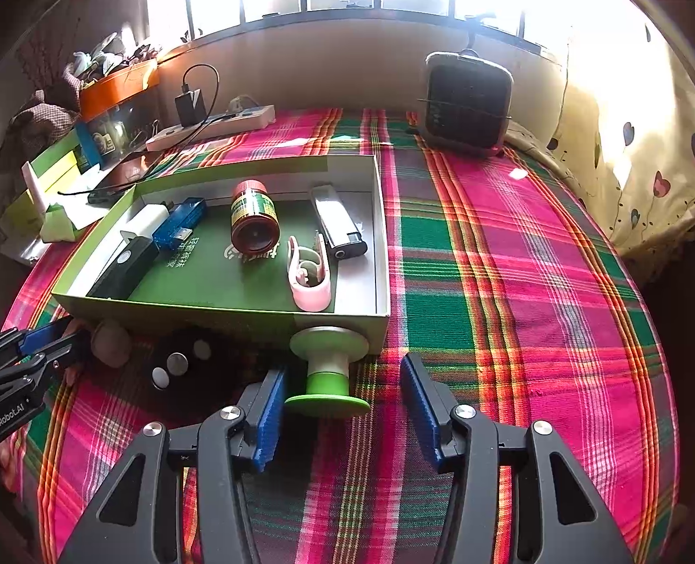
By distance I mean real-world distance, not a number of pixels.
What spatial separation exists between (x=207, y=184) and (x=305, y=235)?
0.114 m

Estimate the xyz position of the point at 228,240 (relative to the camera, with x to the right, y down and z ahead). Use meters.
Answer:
(-0.087, -0.031, 0.186)

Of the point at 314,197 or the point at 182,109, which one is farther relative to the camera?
the point at 182,109

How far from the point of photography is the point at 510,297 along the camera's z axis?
0.152 m

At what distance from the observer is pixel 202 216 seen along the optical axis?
0.680 feet

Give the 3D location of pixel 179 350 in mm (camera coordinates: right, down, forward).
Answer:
(-78, 31, 107)

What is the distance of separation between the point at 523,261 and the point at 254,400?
0.198 metres

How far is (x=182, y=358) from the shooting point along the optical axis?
100mm

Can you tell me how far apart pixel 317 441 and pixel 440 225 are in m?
0.169

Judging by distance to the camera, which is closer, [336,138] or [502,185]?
[502,185]

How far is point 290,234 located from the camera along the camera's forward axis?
0.615 ft

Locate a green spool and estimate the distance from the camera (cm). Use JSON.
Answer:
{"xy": [327, 374], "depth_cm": 10.1}

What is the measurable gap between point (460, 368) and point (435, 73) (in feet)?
1.047

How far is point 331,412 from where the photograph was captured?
0.098m

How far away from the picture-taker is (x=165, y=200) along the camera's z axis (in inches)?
8.64

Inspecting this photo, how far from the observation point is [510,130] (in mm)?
364

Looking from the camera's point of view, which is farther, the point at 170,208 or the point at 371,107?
the point at 371,107

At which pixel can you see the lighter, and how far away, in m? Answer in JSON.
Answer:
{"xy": [339, 227], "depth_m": 0.175}

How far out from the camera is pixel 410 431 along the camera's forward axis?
0.106m

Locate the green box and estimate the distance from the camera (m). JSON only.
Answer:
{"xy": [222, 324], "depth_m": 0.111}
